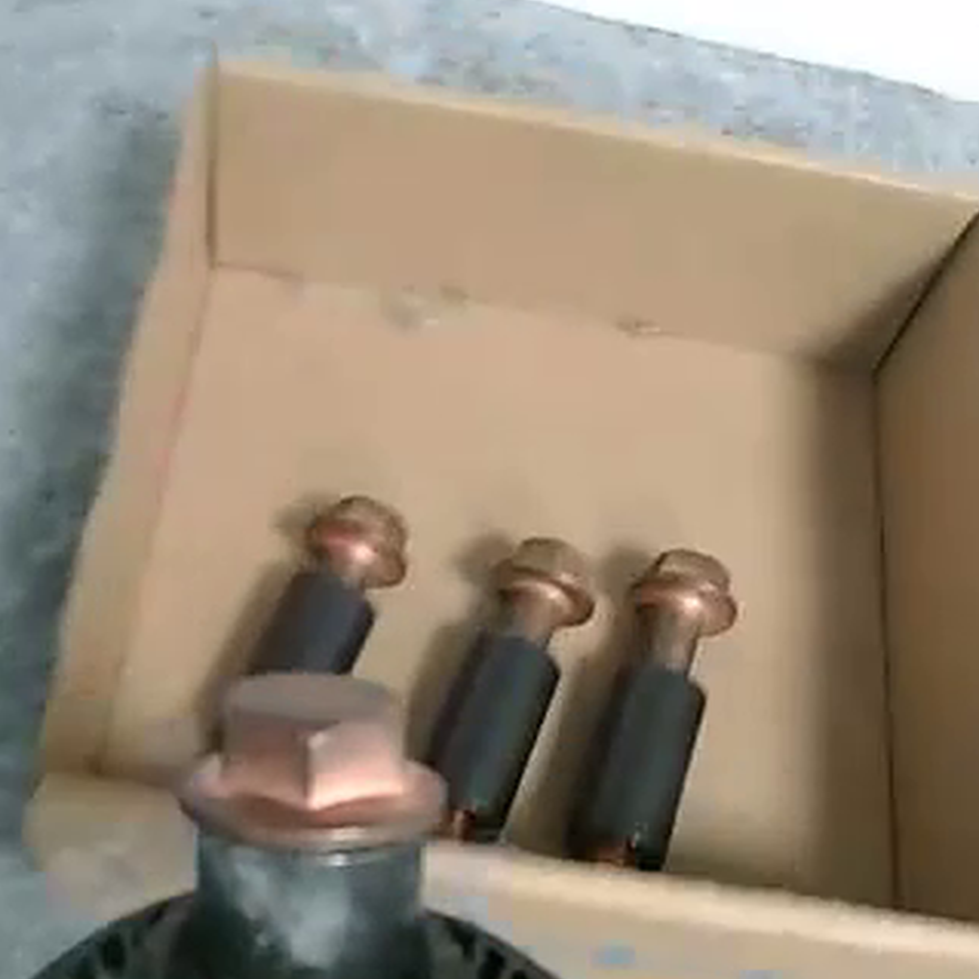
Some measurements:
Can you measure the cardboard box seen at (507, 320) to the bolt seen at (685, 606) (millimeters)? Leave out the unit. 84
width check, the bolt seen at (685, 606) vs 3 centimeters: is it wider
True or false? false
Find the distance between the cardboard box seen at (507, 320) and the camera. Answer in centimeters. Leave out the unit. 30.2
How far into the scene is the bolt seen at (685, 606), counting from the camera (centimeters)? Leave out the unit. 25.6
